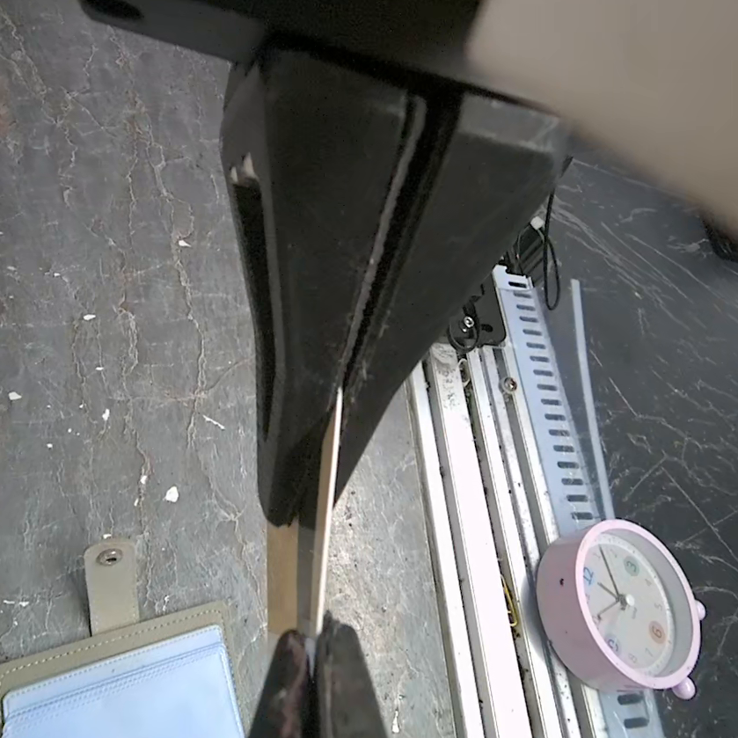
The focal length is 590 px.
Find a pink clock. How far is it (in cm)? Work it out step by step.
Position in the image: (622, 614)
Edges: (538, 596), (704, 615)
Size in pixels = √((704 - 538)² + (615 - 596)²) = 167 px
Physical size ≈ 9.7 cm
Distance = focal length × physical size / size in pixels = 590 × 9.7 / 167 = 34.3 cm
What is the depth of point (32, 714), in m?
0.252
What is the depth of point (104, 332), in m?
0.349
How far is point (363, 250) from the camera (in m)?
0.086
